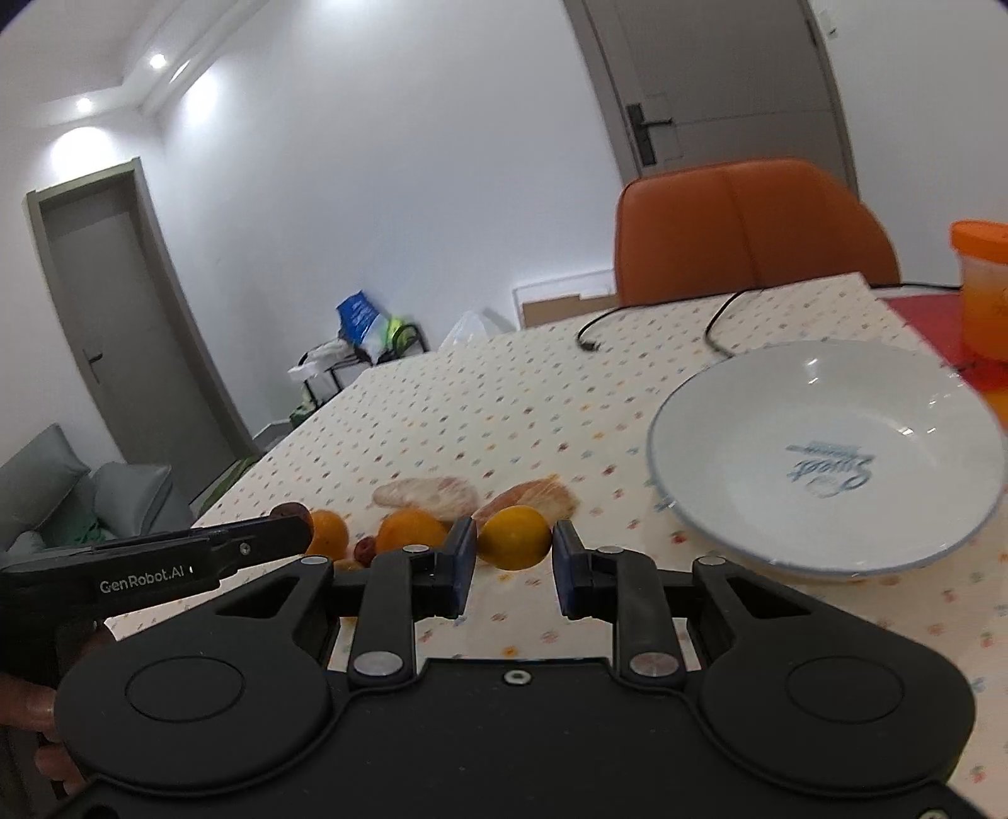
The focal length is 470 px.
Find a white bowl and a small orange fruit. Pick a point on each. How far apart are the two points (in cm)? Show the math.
White bowl: at (824, 458), depth: about 23.0 cm
Small orange fruit: at (516, 538), depth: about 12.8 cm
Gap in the image plane: about 17.8 cm
Depth gap = 23.0 - 12.8 = 10.2 cm
Total distance = sqrt(gap in the image plane^2 + depth gap^2) = sqrt(17.8^2 + 10.2^2) = 20.5 cm
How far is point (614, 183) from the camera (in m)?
1.521
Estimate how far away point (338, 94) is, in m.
1.557
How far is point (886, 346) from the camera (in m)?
0.245
